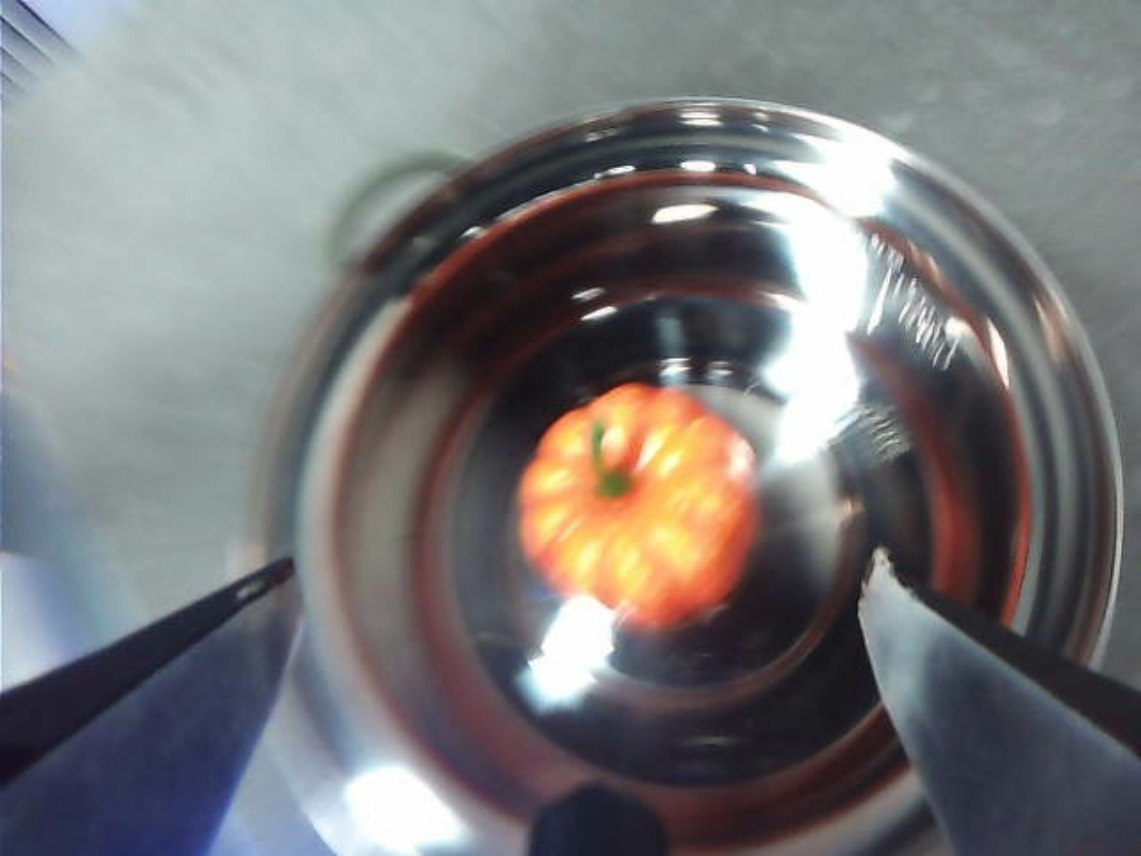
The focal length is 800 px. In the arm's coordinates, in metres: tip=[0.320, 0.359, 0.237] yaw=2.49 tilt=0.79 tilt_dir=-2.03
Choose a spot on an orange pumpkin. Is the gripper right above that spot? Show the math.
Orange pumpkin: pixel (639, 502)
Spot straight below the gripper: (664, 674)
Offset right in the picture ≈ -0.003 m
Offset up in the picture ≈ 0.047 m
Picture right, in the arm's axes = (cos(yaw), sin(yaw)) = (cos(2.49), sin(2.49)) = (-0.795, 0.606)
Picture up, in the arm's axes = (-sin(yaw), cos(yaw)) = (-0.606, -0.795)
Move = offset right × picture right + offset up × picture up = -0.003 × (-0.795, 0.606) + 0.047 × (-0.606, -0.795) = (-0.026, -0.039) m
New position = tip + move = (0.320, 0.359) + (-0.026, -0.039) = (0.294, 0.320) m
Distance to move = √((-0.026)² + (-0.039)²) = 0.047 m
Lined up (within 0.02 m)? 0.047 ≥ 0.02, so no
